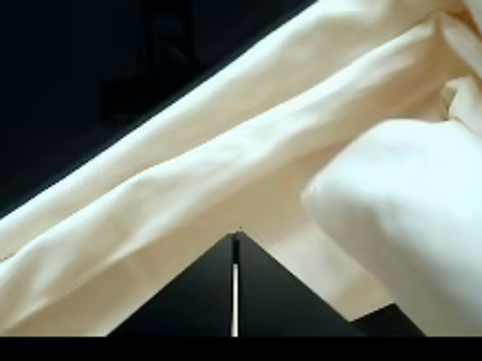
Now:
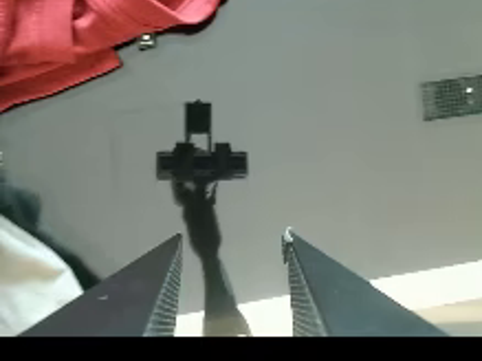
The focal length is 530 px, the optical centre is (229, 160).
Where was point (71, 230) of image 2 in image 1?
out of view
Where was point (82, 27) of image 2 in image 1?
out of view
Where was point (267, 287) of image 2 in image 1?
out of view
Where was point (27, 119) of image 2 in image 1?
out of view
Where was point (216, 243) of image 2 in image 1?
out of view
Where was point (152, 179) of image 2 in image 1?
out of view
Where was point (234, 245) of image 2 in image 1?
out of view
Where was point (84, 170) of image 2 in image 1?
out of view
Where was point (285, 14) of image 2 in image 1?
out of view
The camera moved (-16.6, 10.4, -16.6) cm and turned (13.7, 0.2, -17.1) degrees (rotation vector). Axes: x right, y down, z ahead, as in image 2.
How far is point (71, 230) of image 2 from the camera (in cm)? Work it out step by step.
In image 1: out of view, so can't triangulate
Estimated depth ≈ 44.2 cm
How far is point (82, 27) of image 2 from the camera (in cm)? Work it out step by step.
In image 1: out of view, so can't triangulate
Estimated depth ≈ 41.2 cm
